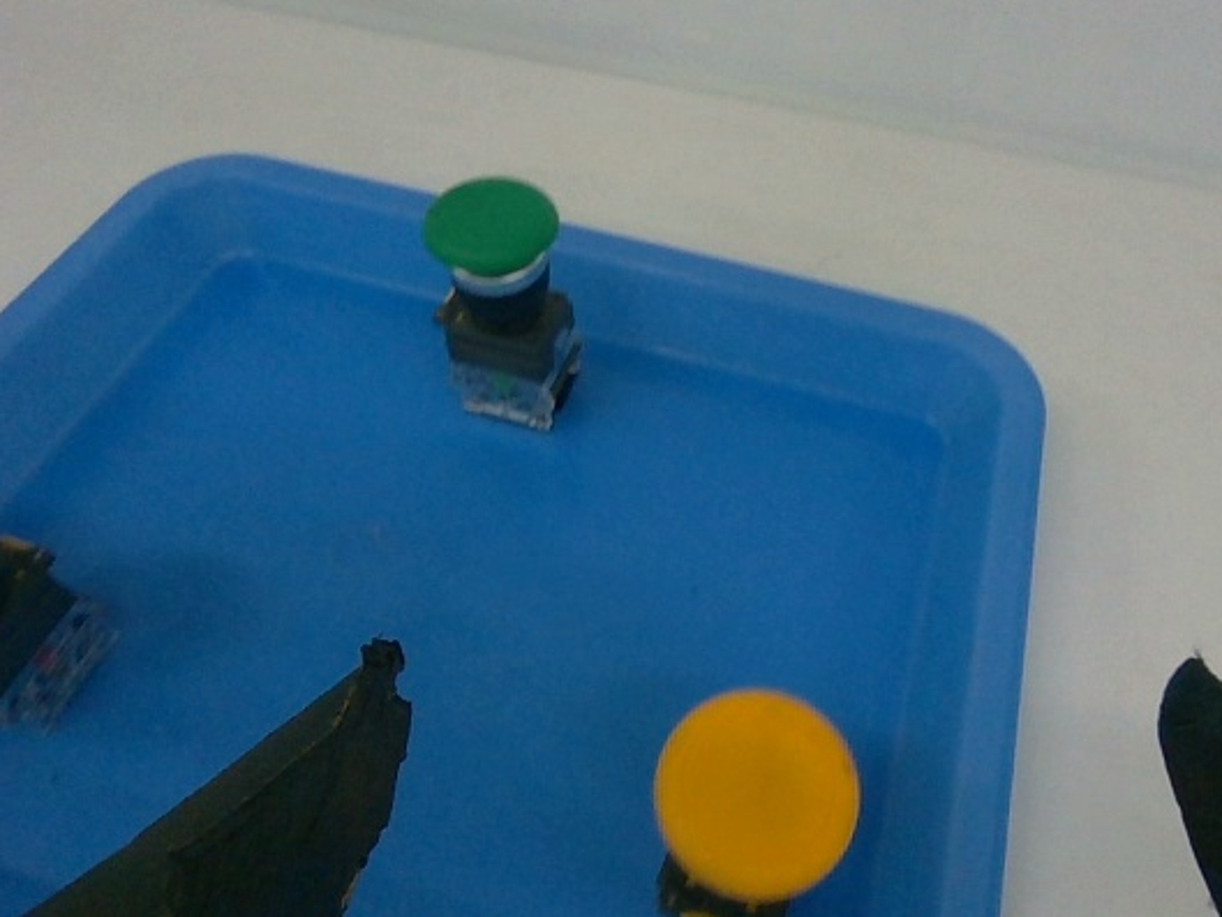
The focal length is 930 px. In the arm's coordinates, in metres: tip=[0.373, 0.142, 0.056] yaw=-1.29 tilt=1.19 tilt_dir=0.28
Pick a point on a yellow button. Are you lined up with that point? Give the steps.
Yellow button: pixel (754, 811)
Going straight down, the gripper lands at: (743, 894)
Offset right in the picture ≈ 0.002 m
Offset up in the picture ≈ 0.014 m
Picture right, in the arm's axes = (cos(yaw), sin(yaw)) = (cos(-1.29), sin(-1.29)) = (0.277, -0.961)
Picture up, in the arm's axes = (-sin(yaw), cos(yaw)) = (0.961, 0.277)
Move = offset right × picture right + offset up × picture up = 0.002 × (0.277, -0.961) + 0.014 × (0.961, 0.277) = (0.014, 0.002) m
New position = tip + move = (0.373, 0.142) + (0.014, 0.002) = (0.387, 0.144) m
Length of the move = √(0.014² + 0.002²) = 0.014 m
Lined up (within 0.02 m)? 0.014 < 0.02, so yes
